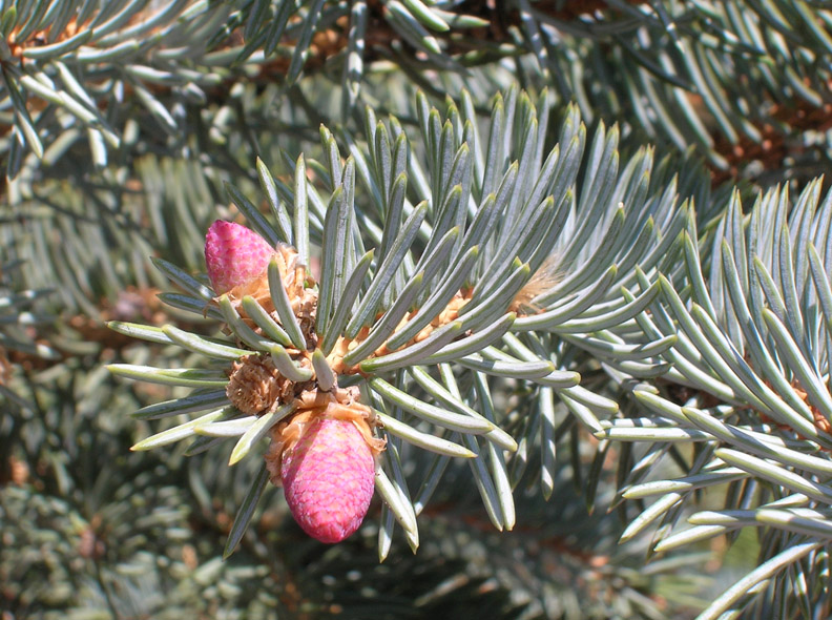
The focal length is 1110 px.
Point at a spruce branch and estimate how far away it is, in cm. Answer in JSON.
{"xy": [451, 316], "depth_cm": 17.8}
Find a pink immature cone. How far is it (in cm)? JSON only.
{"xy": [329, 479], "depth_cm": 15.1}
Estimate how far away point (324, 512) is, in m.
0.150
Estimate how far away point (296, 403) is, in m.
0.161
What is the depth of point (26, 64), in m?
0.202
